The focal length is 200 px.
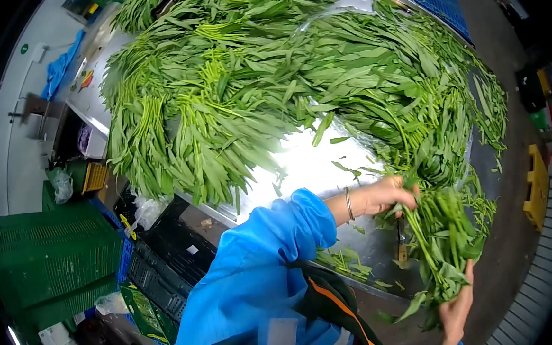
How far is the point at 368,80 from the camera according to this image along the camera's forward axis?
0.368 m

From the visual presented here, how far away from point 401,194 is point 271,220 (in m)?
0.224

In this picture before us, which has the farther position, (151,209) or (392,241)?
(151,209)

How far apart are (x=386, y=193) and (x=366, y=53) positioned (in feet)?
1.088

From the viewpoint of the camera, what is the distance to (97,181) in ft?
5.384

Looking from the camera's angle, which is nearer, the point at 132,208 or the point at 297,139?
the point at 297,139

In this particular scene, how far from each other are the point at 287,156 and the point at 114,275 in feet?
8.457

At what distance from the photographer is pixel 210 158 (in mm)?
459

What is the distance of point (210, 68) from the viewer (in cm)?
49.8

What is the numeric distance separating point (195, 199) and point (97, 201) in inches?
99.34

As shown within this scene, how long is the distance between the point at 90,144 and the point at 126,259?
1207mm

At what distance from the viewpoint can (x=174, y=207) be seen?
115.9 cm

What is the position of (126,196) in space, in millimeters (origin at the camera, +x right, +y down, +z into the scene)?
(-1304, 187, 1362)

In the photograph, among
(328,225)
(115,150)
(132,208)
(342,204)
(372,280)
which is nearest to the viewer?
(328,225)

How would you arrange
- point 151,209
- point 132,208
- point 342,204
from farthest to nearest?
point 132,208, point 151,209, point 342,204

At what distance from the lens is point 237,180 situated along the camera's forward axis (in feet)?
1.656

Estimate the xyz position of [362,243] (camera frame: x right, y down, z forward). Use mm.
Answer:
(238, 193, 483)

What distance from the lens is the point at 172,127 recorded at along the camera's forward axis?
0.560 m

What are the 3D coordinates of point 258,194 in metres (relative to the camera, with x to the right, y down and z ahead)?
(-0.045, 0.058, 0.518)

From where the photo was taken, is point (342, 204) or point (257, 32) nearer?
point (342, 204)

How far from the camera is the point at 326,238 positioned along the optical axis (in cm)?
31.2

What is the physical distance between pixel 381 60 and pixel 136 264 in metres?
1.582

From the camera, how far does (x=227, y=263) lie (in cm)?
22.3
